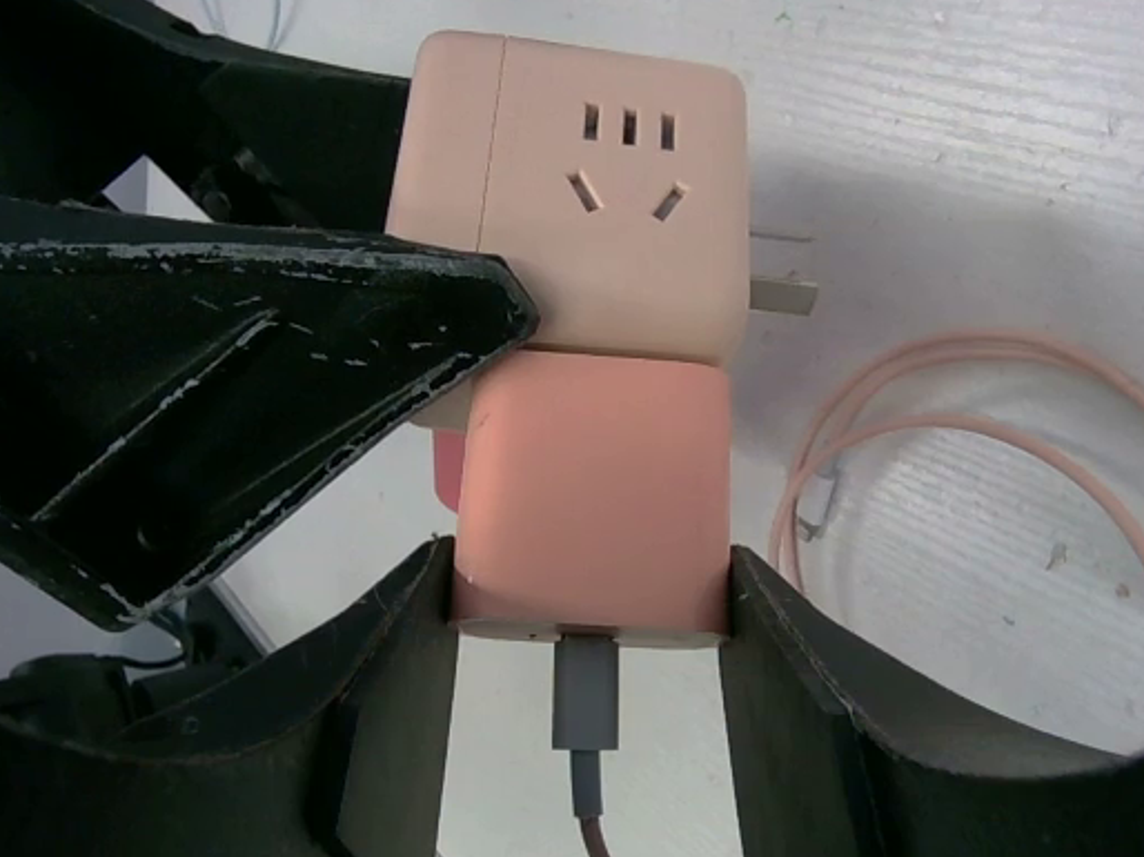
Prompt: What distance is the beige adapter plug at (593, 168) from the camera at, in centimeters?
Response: Somewhere near 13.8 cm.

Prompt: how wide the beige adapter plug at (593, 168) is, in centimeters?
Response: That'd be about 5.6 cm.

